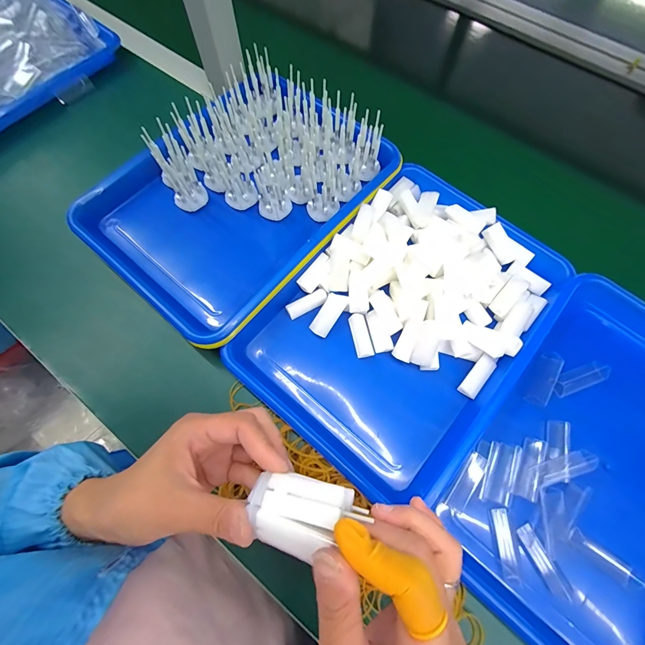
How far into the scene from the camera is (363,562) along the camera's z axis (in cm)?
15.7

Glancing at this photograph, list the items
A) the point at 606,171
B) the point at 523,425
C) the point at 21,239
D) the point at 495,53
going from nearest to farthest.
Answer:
the point at 523,425
the point at 21,239
the point at 495,53
the point at 606,171

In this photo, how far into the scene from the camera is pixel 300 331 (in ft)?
1.19

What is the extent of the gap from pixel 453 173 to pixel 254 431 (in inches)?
66.25

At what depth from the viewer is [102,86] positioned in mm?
516

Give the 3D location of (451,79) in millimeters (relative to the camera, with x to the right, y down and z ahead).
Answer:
(483, -910, 1247)

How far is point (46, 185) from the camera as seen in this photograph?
538 millimetres

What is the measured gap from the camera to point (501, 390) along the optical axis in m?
0.32

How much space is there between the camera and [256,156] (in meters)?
0.42

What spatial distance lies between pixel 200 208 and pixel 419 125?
1299 mm

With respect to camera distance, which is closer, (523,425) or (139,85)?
(523,425)

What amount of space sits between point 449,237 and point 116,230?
0.39 metres

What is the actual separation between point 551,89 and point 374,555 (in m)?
1.74

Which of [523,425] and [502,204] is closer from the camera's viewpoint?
[523,425]

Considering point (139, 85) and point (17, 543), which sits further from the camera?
point (139, 85)

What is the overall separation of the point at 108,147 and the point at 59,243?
0.828 feet

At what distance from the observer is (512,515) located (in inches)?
12.00

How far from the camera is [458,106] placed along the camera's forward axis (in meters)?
1.36

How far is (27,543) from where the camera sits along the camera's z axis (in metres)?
0.23

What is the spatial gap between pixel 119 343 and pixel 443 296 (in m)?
0.96

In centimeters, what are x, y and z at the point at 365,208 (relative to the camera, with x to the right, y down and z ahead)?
(4.9, -12.9, 37.7)

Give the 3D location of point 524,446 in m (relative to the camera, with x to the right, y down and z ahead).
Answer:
(0.194, 0.119, 0.320)

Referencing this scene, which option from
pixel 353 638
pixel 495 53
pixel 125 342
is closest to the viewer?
pixel 353 638
